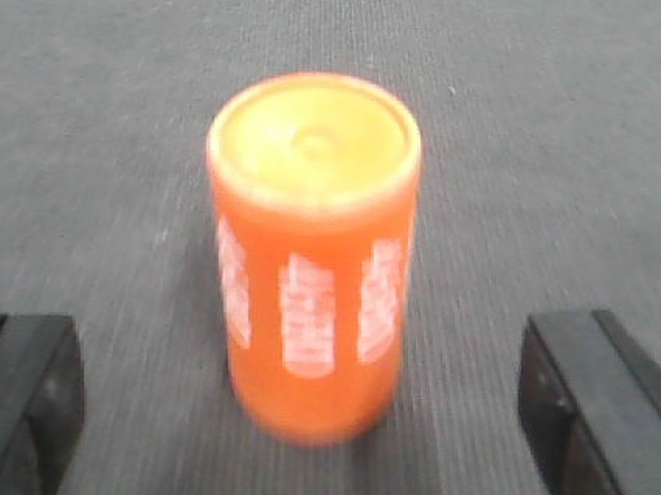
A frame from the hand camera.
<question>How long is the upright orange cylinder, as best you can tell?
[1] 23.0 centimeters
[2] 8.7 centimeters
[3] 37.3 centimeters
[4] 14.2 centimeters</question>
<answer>[2] 8.7 centimeters</answer>
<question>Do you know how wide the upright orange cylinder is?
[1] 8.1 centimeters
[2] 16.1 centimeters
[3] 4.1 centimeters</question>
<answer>[3] 4.1 centimeters</answer>
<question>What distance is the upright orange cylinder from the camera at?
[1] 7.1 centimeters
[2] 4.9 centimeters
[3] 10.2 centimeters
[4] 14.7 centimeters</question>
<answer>[4] 14.7 centimeters</answer>
